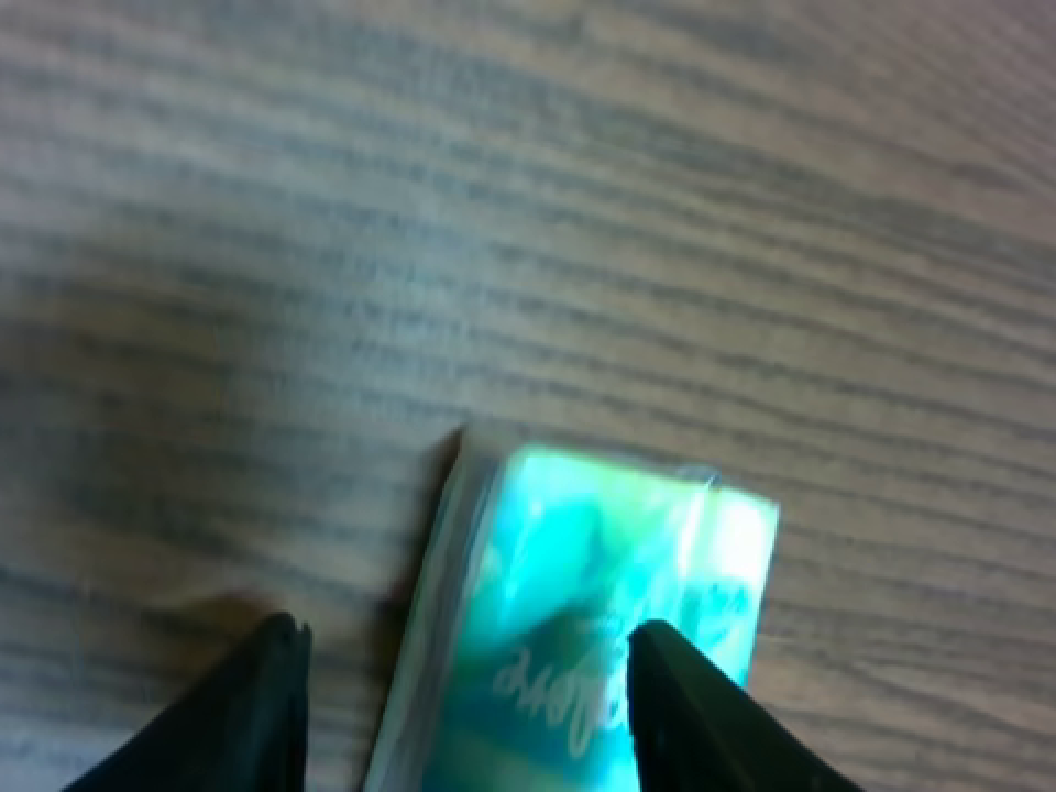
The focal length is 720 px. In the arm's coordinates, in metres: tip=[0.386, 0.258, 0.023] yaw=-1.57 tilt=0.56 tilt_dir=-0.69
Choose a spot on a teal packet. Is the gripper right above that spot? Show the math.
Teal packet: at (588, 542)
Where the gripper would land: (475, 645)
Error right in the image ≈ 0.015 m
Error up in the image ≈ 0.014 m
Image right, in the arm's axes = (cos(yaw), sin(yaw)) = (cos(-1.57), sin(-1.57)) = (0.001, -1.000)
Image up, in the arm's axes = (-sin(yaw), cos(yaw)) = (1.000, 0.001)
Move = error right · image right + error up · image up = 0.015 · (0.001, -1.000) + 0.014 · (1.000, 0.001) = (0.014, -0.015) m
New position = tip + move = (0.386, 0.258) + (0.014, -0.015) = (0.400, 0.243) m
Distance to move = √(0.014² + (-0.015)²) = 0.021 m
Lined up (within 0.02 m)? 0.021 ≥ 0.02, so no
